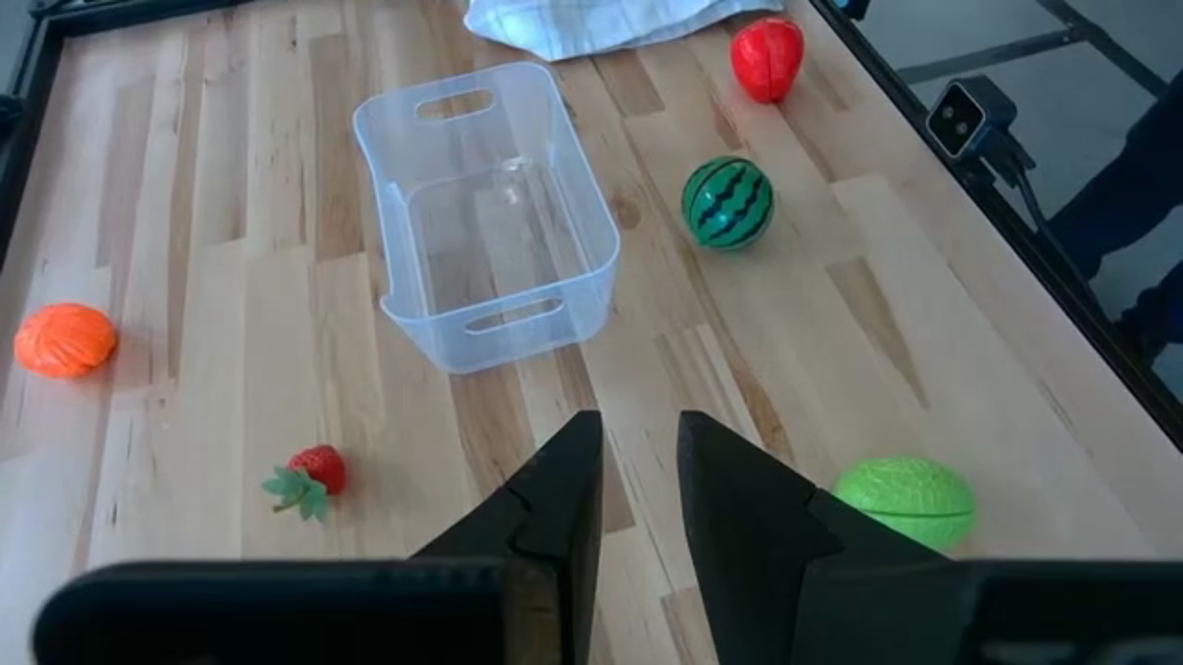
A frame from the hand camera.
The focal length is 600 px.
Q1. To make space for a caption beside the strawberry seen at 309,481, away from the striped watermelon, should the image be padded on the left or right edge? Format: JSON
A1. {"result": "left"}

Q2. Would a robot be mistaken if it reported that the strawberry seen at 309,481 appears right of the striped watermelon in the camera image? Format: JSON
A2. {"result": "yes"}

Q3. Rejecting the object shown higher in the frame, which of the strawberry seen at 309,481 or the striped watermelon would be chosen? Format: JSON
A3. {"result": "the strawberry"}

